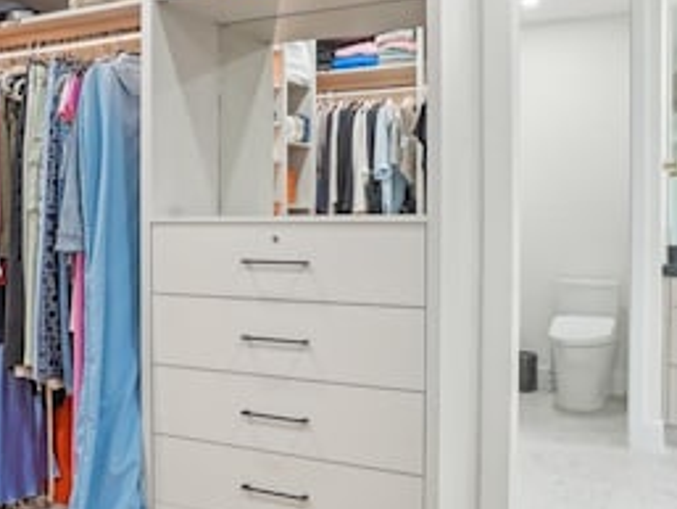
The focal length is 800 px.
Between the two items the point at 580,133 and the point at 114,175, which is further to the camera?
the point at 580,133

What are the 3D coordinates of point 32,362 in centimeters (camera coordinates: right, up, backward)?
(-99, -35, -251)

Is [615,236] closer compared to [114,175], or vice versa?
[114,175]

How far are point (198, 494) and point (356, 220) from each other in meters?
0.99

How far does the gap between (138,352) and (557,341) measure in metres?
3.00

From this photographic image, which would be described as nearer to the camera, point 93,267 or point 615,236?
point 93,267

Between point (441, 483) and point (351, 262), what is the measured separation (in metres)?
0.63

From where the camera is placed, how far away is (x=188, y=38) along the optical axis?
259 centimetres

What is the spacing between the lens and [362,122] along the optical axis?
2.52 meters

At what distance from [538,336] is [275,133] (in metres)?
3.38

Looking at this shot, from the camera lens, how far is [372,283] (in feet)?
7.12

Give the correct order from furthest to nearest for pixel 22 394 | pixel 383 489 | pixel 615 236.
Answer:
pixel 615 236
pixel 22 394
pixel 383 489

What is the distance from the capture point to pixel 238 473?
237cm

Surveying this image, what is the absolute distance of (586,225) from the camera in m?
5.31

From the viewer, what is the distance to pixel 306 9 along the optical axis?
8.46 ft

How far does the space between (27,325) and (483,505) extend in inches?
61.0

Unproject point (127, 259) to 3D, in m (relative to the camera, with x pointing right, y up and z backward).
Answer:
(-0.67, -0.02, -2.50)

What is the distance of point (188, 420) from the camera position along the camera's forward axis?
244cm

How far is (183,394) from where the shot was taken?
244 centimetres

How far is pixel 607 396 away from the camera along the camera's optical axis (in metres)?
5.15

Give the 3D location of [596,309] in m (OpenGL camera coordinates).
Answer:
(1.60, -0.34, -5.17)

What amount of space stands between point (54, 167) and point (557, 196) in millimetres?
3709

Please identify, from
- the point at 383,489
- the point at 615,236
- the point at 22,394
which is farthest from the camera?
the point at 615,236
